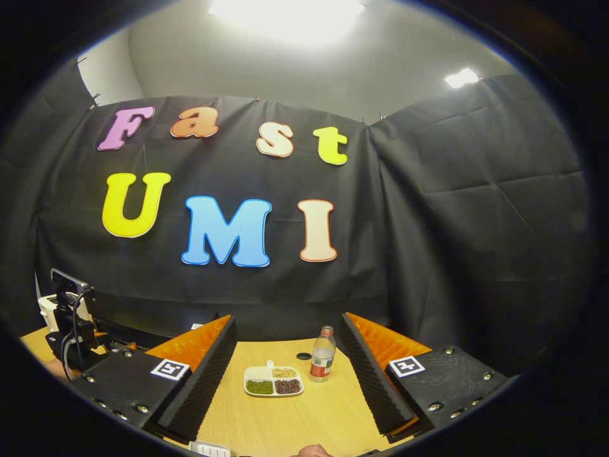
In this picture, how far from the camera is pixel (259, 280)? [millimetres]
724
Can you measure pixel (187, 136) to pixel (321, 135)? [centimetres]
66.5
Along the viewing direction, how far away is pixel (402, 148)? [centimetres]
90.9
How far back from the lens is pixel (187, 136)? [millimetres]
714
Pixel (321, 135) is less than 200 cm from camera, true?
yep
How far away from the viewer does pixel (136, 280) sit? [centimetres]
55.6
